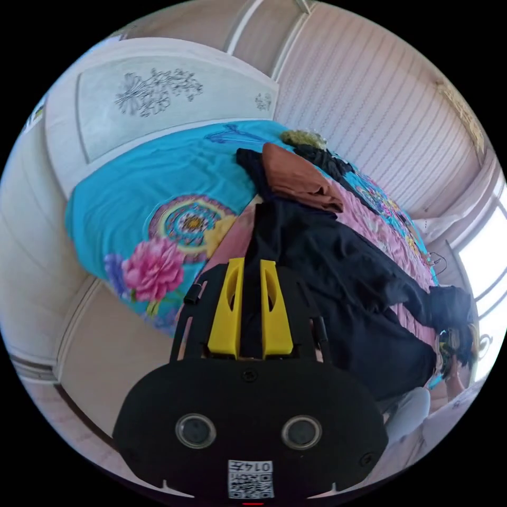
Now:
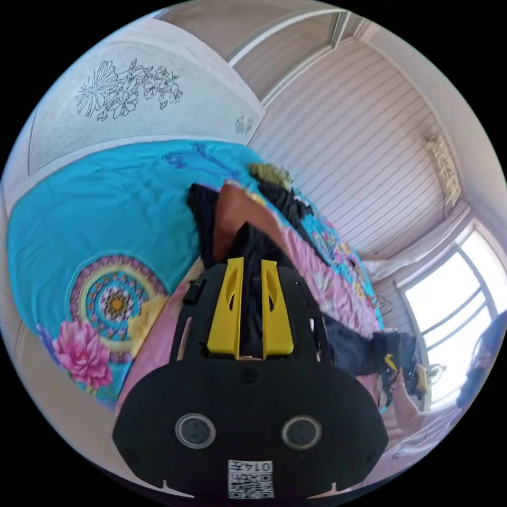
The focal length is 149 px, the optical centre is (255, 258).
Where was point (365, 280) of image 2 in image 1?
[417, 238]
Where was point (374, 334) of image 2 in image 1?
[431, 288]
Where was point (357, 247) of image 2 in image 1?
[406, 205]
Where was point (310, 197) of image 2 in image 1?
[348, 158]
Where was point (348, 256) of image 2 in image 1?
[397, 212]
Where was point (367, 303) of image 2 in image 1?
[422, 261]
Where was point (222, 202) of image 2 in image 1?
[266, 155]
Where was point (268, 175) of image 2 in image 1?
[300, 139]
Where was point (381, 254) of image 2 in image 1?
[430, 212]
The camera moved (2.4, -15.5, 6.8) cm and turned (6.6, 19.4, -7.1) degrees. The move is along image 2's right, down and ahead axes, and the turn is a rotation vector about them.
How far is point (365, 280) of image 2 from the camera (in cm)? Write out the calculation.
Match in image 1: (417, 238)
Lens distortion: too large to triangulate
Depth by eye ≈ 163.7 cm
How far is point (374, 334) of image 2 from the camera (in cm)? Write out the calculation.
Match in image 1: (431, 288)
Lens distortion: too large to triangulate
Depth by eye ≈ 81.8 cm
